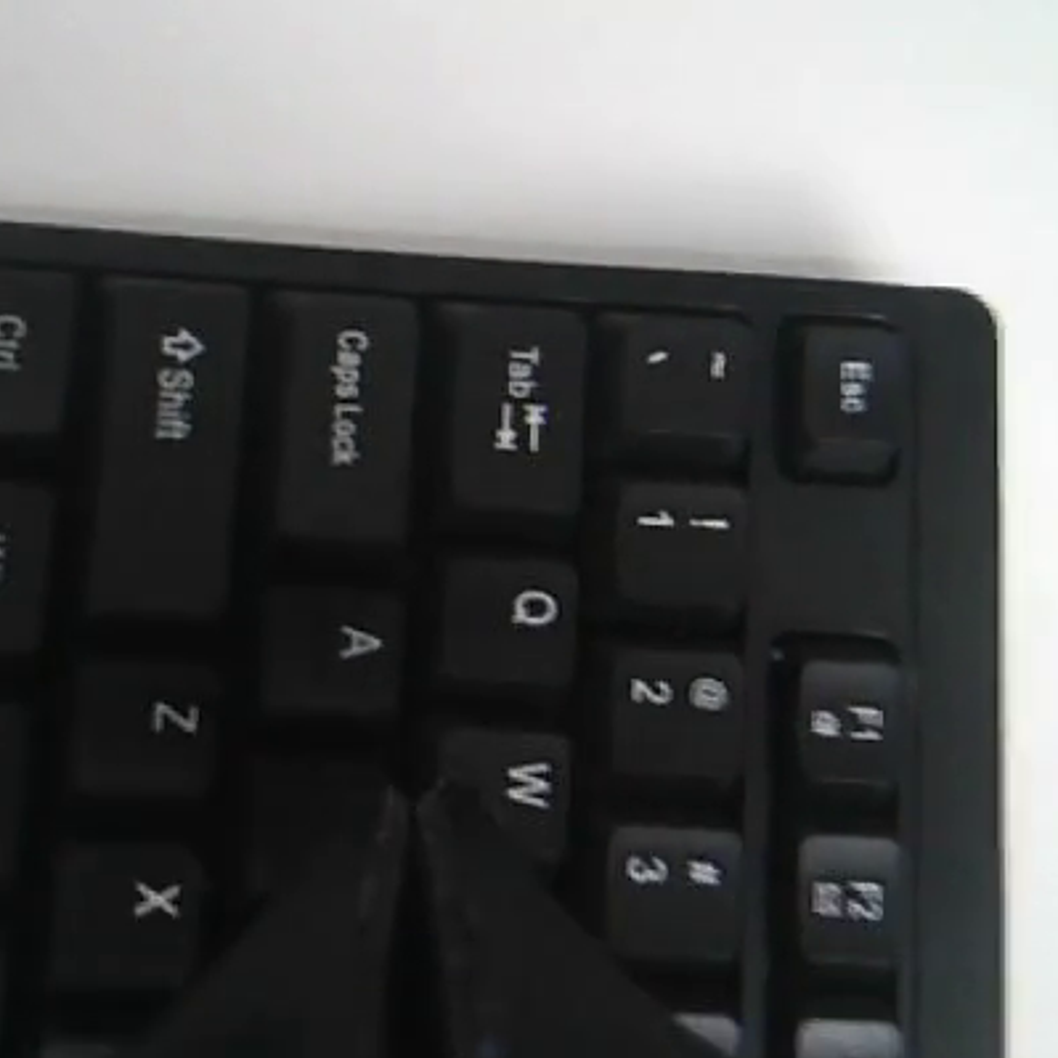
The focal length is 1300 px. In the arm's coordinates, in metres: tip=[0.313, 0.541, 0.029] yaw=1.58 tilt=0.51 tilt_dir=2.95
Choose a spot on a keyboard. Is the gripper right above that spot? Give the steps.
Keyboard: at (149, 550)
Going straight down, the gripper lands at: (386, 926)
Gap right in the image ≈ -0.026 m
Gap up in the image ≈ 0.040 m
Image right, in the arm's axes = (cos(yaw), sin(yaw)) = (cos(1.58), sin(1.58)) = (-0.009, 1.000)
Image up, in the arm's axes = (-sin(yaw), cos(yaw)) = (-1.000, -0.009)
Move = gap right · image right + gap up · image up = -0.026 · (-0.009, 1.000) + 0.040 · (-1.000, -0.009) = (-0.040, -0.026) m
New position = tip + move = (0.313, 0.541) + (-0.040, -0.026) = (0.273, 0.515) m
Length of the move = √((-0.040)² + (-0.026)²) = 0.048 m
Lined up (within 0.02 m)? 0.048 ≥ 0.02, so no
